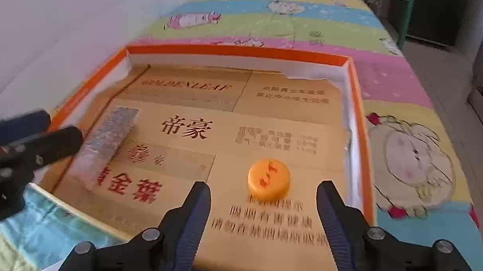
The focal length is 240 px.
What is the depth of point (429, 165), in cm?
18.6
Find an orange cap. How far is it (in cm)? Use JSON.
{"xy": [268, 176], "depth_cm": 16.6}
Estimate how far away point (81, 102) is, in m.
0.226
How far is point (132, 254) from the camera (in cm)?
6.0
